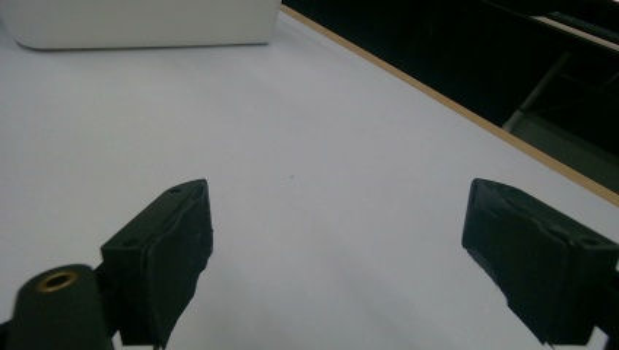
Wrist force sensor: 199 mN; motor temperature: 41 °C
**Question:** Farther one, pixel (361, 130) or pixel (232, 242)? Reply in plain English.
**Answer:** Of pixel (361, 130) and pixel (232, 242), the one with the larger depth is pixel (361, 130).

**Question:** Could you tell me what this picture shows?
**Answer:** An open gripper with two dark fingers is held over a mostly bare white tabletop with a tan edge, with the bottom of a pale, box-like object at the top left and a dark area beyond the table.

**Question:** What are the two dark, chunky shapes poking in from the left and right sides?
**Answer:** They look like the fingers of the robot's own gripper.

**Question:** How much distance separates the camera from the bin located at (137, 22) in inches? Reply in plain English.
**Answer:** The camera depth at the bin located at (137, 22) is 11.7 inches.

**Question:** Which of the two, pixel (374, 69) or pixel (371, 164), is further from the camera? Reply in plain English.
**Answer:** Checking pixel (374, 69) against pixel (371, 164), the farther from the camera turns out to be pixel (374, 69).

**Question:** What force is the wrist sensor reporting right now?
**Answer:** The wrist force sensor reads 199 mN.

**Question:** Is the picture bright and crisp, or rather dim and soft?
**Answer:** It's rather dim and a little soft, with the corner at the top right falling into deep shadow.

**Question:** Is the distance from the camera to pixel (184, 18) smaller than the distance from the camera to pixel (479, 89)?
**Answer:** Yes.

